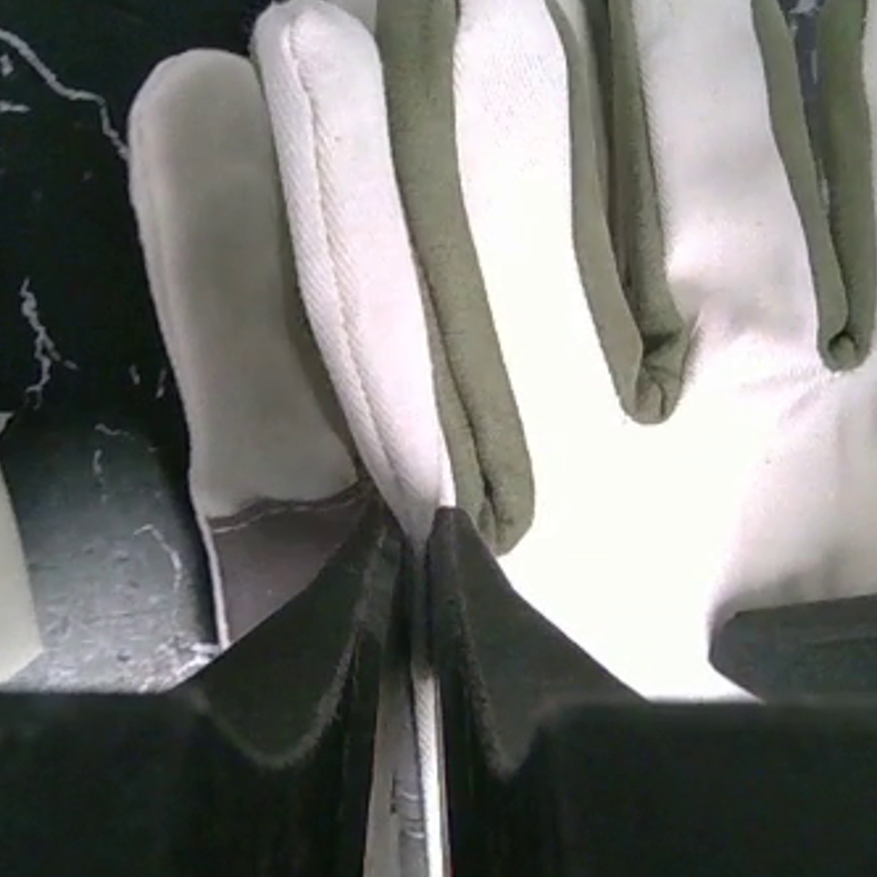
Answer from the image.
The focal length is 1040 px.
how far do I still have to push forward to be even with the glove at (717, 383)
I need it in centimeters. 3.1
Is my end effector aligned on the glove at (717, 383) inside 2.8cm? nope
